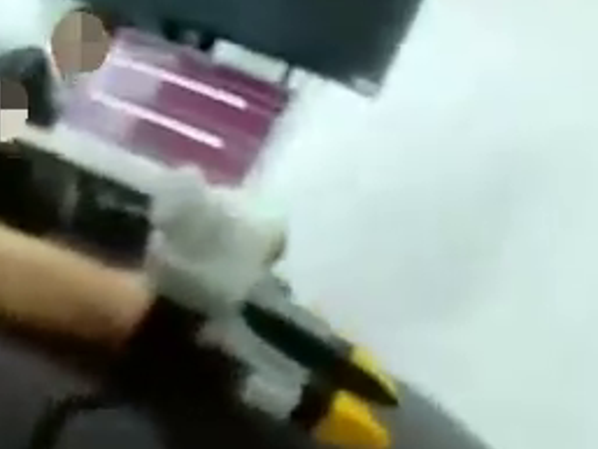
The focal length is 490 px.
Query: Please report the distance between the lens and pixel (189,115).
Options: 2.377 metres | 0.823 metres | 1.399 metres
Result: 0.823 metres
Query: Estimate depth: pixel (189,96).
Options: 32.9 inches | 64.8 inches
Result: 32.9 inches
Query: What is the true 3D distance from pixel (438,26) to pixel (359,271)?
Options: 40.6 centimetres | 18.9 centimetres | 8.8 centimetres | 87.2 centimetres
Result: 87.2 centimetres
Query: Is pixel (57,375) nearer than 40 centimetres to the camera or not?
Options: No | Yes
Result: Yes
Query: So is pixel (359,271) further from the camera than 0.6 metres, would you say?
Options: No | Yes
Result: Yes
